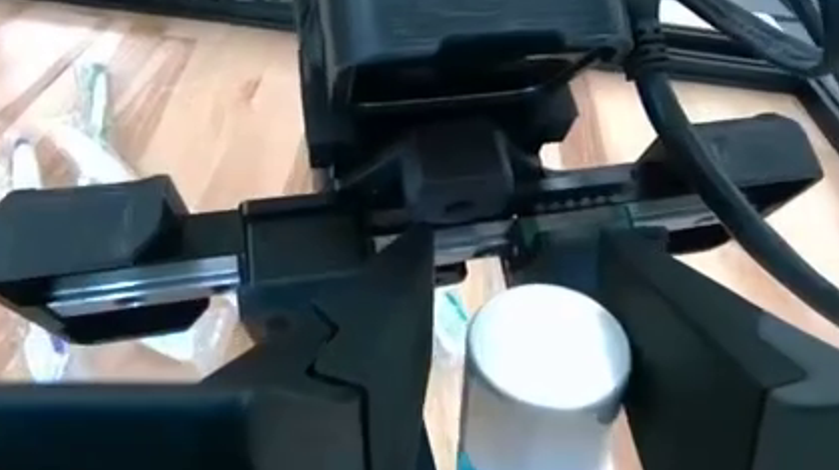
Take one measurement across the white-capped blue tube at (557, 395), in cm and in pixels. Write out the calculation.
Real size ≈ 2.0 cm
Edge pixels: (463, 389), (619, 400)
Apparent size = sqrt((619 - 463)^2 + (400 - 389)^2) = 156 px
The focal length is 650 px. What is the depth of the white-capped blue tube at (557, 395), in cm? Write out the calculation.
Distance = focal length * real size / apparent size = 650 * 2.0 / 156 = 8.3 cm
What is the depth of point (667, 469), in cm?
7.9
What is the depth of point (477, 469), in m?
0.09
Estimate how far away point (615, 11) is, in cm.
10.3
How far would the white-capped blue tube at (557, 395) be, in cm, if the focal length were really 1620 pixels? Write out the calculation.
Distance = focal length * real size / apparent size = 1620 * 2.0 / 156 = 20.8 cm
